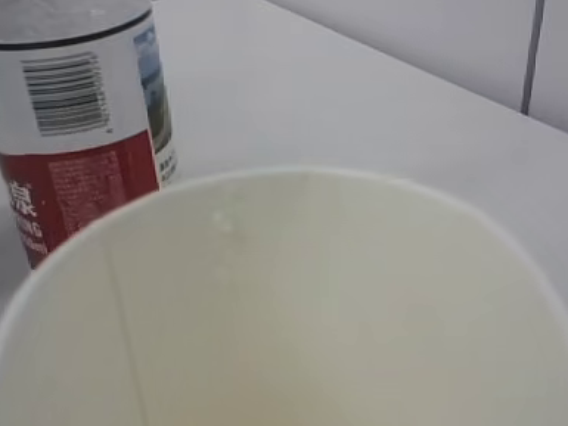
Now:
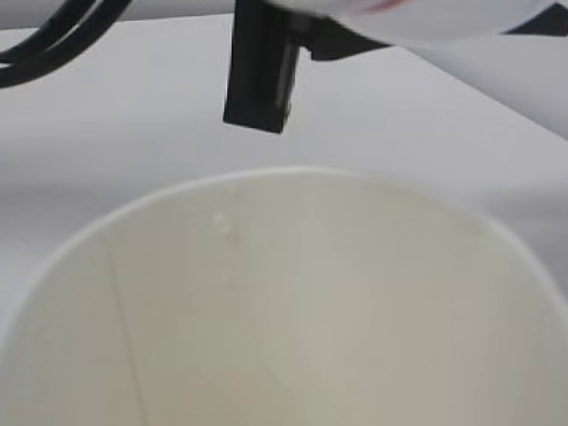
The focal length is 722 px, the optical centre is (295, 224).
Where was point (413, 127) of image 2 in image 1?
[292, 78]
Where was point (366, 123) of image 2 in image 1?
[252, 80]
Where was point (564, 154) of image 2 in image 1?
[413, 84]
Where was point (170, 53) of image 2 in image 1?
hidden
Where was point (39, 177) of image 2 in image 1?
out of view
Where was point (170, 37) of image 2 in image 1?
hidden
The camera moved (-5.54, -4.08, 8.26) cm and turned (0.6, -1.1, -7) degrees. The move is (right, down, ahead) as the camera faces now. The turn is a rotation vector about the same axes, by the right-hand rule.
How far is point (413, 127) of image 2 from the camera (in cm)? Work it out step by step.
Match in image 1: (292, 78)
Lens distortion: small
Without the rotation = (292, 78) rotated by (-0.6, 1.1, 7) degrees = (323, 87)
Disparity in x = 323 - 413 = -90 px
Pixels from centre = 323 - 295 = 28 px
Depth = (focal length · move right - pixels from centre · move ahead) / disparity = (722 · (-5.54) - 28 · 8.26) / (-90) = (-3999.88 - 231.28) / (-90) = -4231.16 / (-90) = 47.0 cm
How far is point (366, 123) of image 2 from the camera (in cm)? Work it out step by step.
Match in image 1: (252, 80)
Lens distortion: small
Without the rotation = (252, 80) rotated by (-0.6, 1.1, 7) degrees = (283, 85)
Disparity in x = 283 - 366 = -83 px
Pixels from centre = 283 - 295 = -12 px
Depth = (focal length · move right - pixels from centre · move ahead) / disparity = (722 · (-5.54) - (-12) · 8.26) / (-83) = (-3999.88 - (-99.12)) / (-83) = -3900.76 / (-83) = 47.0 cm
